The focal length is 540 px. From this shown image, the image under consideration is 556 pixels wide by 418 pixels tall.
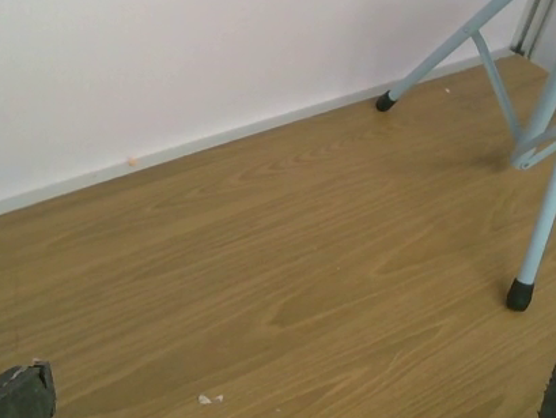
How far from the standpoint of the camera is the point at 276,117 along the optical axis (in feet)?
2.096

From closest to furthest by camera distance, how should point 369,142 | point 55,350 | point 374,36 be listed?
point 55,350 < point 369,142 < point 374,36

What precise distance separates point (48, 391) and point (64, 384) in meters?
0.330

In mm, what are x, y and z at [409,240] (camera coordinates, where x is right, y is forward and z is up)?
(127, 510, -30)

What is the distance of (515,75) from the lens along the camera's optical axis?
752 mm

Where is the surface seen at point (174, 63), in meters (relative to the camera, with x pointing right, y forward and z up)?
(-0.103, 0.533, 0.145)

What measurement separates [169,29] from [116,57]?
2.24 inches

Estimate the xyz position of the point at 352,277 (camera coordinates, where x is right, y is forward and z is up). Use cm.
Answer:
(6.7, 47.5, -6.1)

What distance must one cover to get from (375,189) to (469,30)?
0.185m

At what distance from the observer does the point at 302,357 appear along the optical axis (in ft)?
1.367

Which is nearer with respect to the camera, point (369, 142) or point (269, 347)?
point (269, 347)

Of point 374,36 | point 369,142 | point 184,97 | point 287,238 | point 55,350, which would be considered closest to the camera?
point 55,350

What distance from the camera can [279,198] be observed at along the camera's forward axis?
0.540 m

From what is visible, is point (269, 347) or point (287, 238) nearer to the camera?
point (269, 347)

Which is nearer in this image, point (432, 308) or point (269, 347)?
point (269, 347)

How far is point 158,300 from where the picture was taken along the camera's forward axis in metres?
0.446

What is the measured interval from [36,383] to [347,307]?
1.243 ft

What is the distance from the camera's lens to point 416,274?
1.577 feet

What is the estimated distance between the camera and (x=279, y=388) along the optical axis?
398mm

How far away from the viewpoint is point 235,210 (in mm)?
524

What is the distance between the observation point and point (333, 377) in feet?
1.332

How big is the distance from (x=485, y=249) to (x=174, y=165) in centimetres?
32.4

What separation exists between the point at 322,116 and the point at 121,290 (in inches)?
12.65
